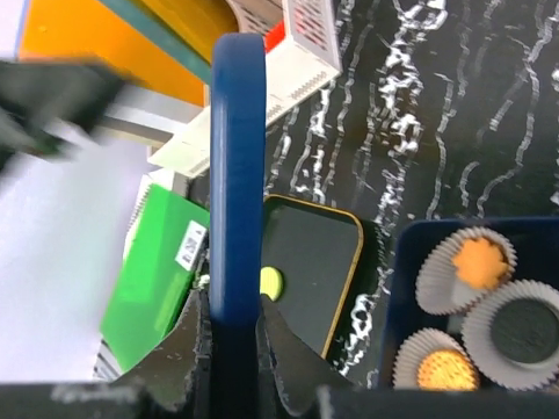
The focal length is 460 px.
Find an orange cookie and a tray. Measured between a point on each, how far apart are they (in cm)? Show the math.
Orange cookie: pixel (444, 369), depth ≈ 36.5 cm
Tray: pixel (313, 241), depth ≈ 53.1 cm
Gap across the image ≈ 13.0 cm
Depth gap = 53.1 − 36.5 = 16.6 cm
Straight-line distance = √(gap across the image² + depth gap²) = √(13.0² + 16.6²) = 21.1 cm
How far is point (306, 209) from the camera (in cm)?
54.9
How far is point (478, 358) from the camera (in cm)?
33.8
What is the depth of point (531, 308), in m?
0.328
